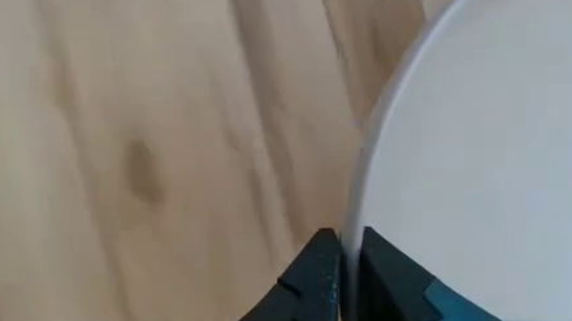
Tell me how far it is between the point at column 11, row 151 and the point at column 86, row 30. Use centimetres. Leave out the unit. 7.5
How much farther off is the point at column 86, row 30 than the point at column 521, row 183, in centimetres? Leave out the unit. 8.4
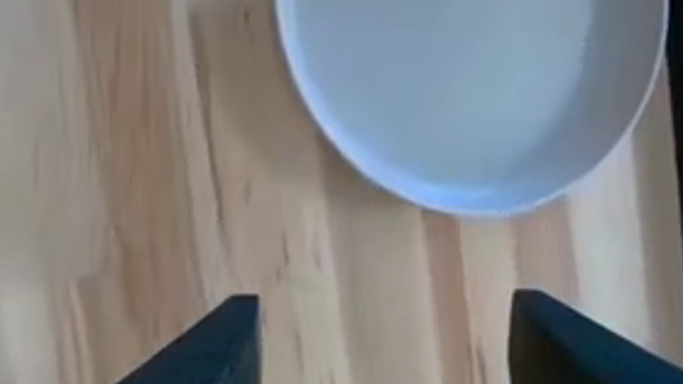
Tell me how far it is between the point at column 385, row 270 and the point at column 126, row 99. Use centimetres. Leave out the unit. 13.3
